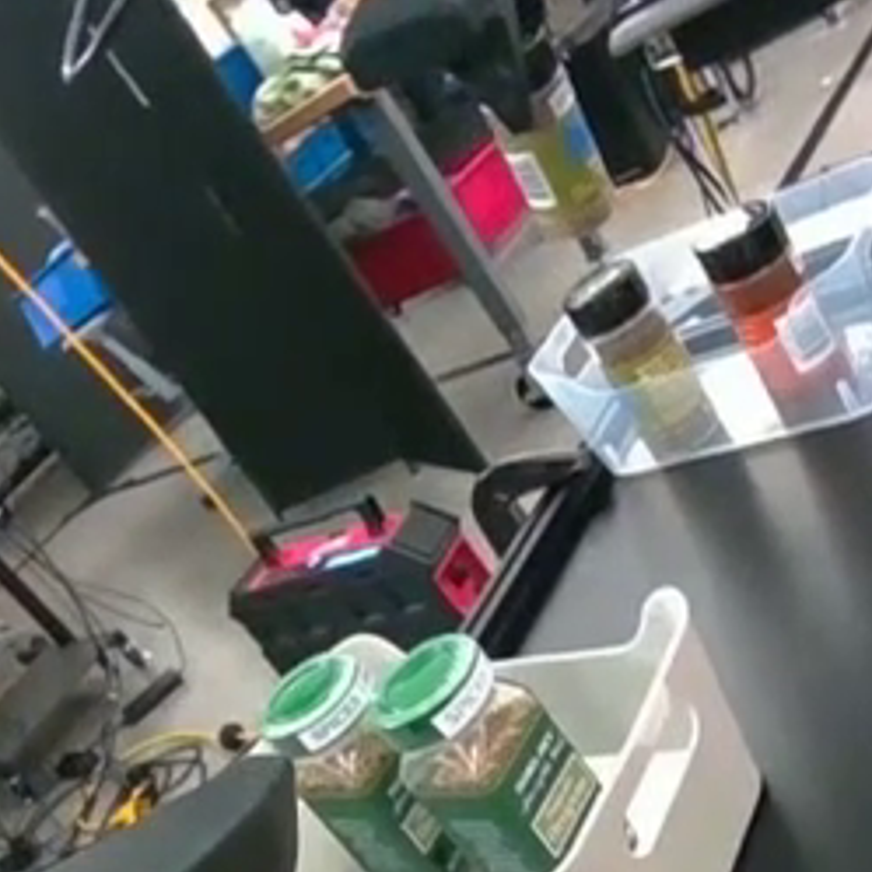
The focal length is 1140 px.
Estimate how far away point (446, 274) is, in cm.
322.1
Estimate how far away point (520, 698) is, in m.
0.39
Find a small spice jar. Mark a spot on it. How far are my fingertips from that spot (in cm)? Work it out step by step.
Where the fingertips would meet: at (609, 800), depth: about 11.0 cm
Small spice jar: at (793, 344), depth: about 57.0 cm
Ahead = object depth - fingertip depth = 57.0 - 11.0 = 46.0 cm
Right of the fingertips: about 13.5 cm
Down from the fingertips: about -14.8 cm
Straight-line distance = sqrt(ahead^2 + right^2 + down^2) = sqrt(46.0^2 + 13.5^2 + (-14.8)^2) = 50.2 cm
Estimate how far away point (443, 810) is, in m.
0.39
